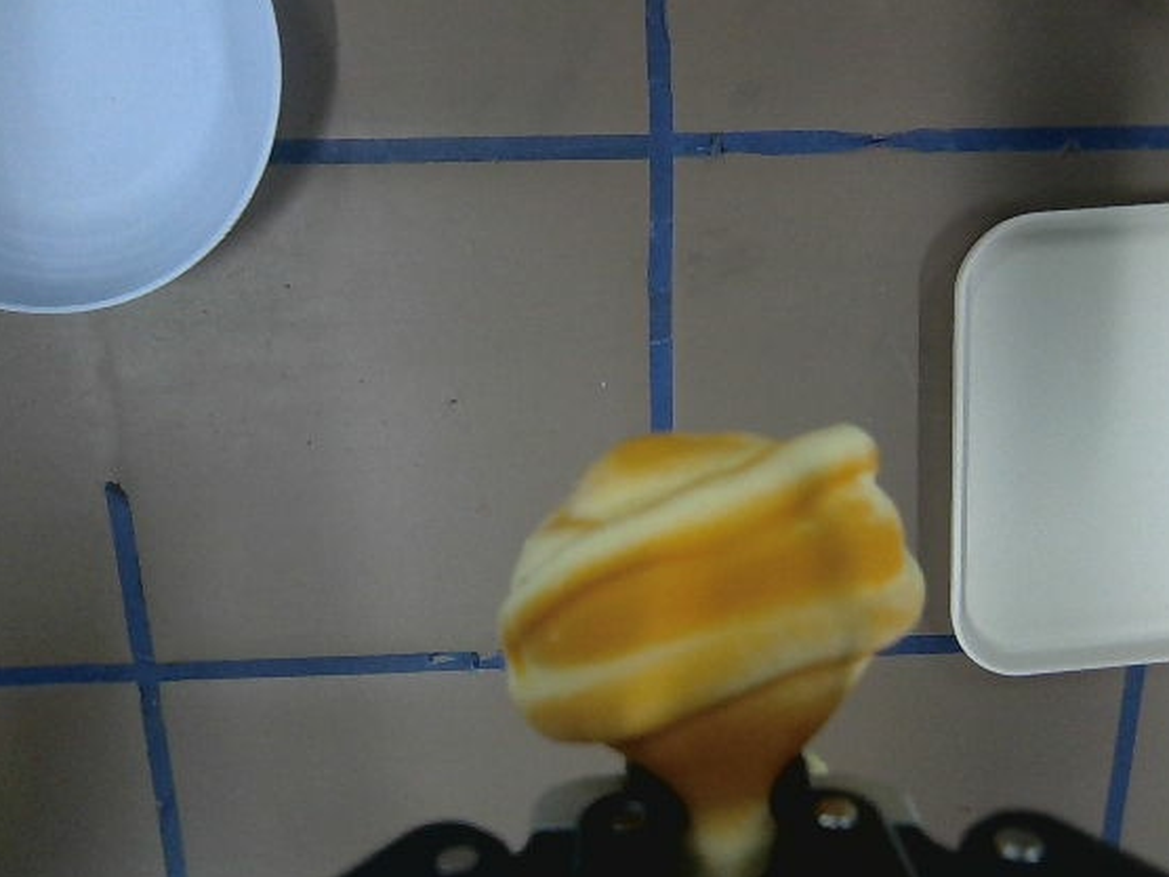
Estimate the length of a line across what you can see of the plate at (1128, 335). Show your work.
True size ≈ 22.2 cm
Opposite edges: (1124, 209), (1124, 663)
Size in pixels = 663 - 209 = 454 px
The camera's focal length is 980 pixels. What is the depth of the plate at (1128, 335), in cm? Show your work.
Distance = focal length · true size / size in pixels = 980 · 22.2 / 454 = 47.9 cm
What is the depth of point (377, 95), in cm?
40.3
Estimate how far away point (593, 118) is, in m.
0.408
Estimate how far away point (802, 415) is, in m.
0.445
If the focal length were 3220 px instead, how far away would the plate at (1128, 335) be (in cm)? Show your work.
Distance = focal length · true size / size in pixels = 3220 · 22.2 / 454 = 157.5 cm
